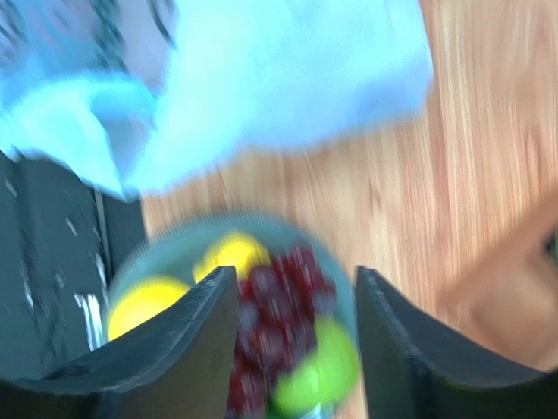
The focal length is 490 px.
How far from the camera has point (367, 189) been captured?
433mm

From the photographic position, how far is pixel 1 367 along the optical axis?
41.0 centimetres

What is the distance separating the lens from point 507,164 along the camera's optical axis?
444 mm

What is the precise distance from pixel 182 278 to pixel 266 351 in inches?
4.94

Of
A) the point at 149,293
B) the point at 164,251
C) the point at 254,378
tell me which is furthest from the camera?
the point at 164,251

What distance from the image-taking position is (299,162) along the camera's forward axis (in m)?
0.426

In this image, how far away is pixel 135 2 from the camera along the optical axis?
40.1cm

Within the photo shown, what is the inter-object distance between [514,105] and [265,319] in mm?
309

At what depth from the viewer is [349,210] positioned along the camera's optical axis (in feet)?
1.421

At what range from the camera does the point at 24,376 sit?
0.412 metres

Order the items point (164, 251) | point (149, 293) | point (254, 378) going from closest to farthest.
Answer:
point (254, 378)
point (149, 293)
point (164, 251)

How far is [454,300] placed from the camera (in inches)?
16.13

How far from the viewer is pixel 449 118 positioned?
0.436 m

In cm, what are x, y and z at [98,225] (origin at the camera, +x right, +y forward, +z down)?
(-15.2, 41.6, 1.3)

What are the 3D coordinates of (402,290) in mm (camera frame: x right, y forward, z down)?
(114, 444, 74)

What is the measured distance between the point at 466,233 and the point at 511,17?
0.652ft

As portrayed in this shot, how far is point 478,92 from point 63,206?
1.226 ft

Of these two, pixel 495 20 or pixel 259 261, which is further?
pixel 495 20

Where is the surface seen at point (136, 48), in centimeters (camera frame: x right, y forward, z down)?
(-11.4, 40.0, -13.0)

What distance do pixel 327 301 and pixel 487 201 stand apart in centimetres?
20.5

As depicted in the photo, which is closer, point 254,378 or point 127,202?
point 254,378

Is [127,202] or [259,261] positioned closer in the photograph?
[259,261]

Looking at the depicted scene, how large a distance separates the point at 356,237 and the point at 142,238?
7.34 inches
